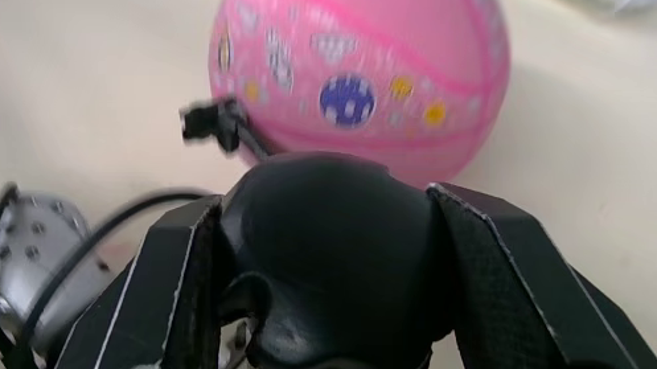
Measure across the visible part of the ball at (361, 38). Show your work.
Real span ≈ 16.6 cm
Edges: (222, 4), (508, 75)
Span in the image = √((508 - 222)² + (75 - 4)²) = 295 px
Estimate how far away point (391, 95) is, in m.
0.25
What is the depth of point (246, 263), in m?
0.07
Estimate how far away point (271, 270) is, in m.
0.07
